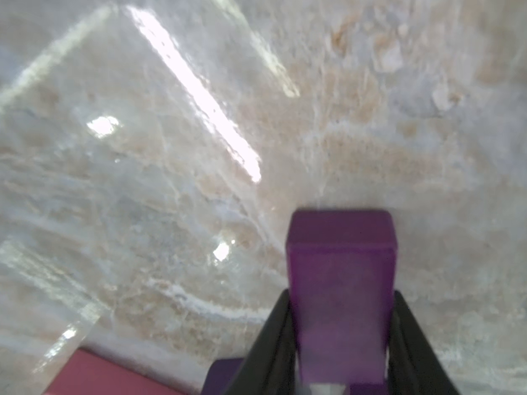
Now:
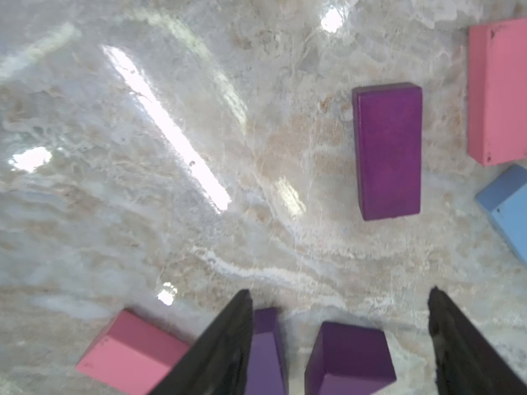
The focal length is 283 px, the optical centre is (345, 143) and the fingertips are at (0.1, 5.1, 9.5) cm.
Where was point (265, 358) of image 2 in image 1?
out of view
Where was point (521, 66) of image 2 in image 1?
out of view
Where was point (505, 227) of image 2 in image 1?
out of view
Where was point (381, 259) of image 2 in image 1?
[443, 303]
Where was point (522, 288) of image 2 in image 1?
out of view
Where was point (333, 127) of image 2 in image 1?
[359, 86]
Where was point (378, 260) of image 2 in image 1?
[439, 303]
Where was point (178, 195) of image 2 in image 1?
[107, 207]
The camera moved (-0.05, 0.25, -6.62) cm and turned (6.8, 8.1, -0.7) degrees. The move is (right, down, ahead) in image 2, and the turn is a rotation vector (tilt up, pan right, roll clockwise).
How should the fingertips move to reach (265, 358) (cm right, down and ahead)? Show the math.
Same point in image 1: out of view, so can't triangulate
Depth ~ 15.7 cm
Right of the camera ~ -4.4 cm
Down from the camera ~ 11.2 cm
From the fingertips = (right, down, depth) - fingertips = (-4.4, 11.2, 15.7) - (0.1, 5.1, 9.5) = (-4.5, 6.1, 6.2) cm
If I closed now, would that point be between the fingertips? no
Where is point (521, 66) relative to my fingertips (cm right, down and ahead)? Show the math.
Same point in image 1: out of view, so can't triangulate
Depth ~ 12.3 cm
Right of the camera ~ 7.7 cm
Down from the camera ~ -3.1 cm
From the fingertips = (right, down, depth) - fingertips = (7.7, -3.1, 12.3) - (0.1, 5.1, 9.5) = (7.6, -8.2, 2.8) cm
If I closed now, would that point be between the fingertips? no
